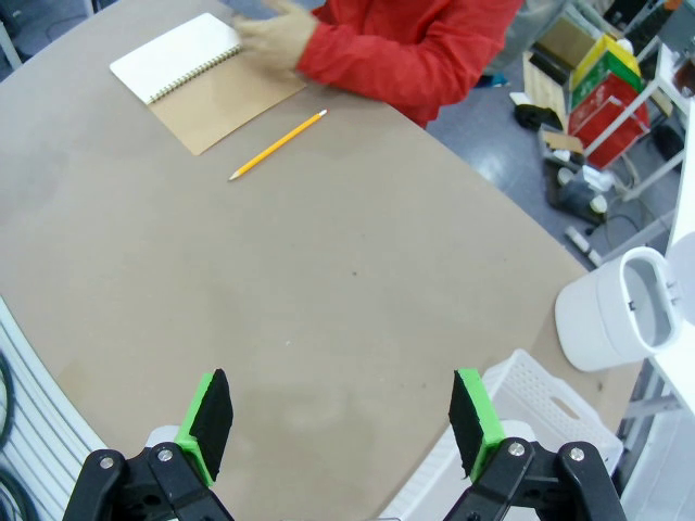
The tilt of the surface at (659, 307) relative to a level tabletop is 78 deg.
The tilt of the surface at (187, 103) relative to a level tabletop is 0 deg.
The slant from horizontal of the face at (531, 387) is 76 deg.
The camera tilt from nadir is 24 deg.
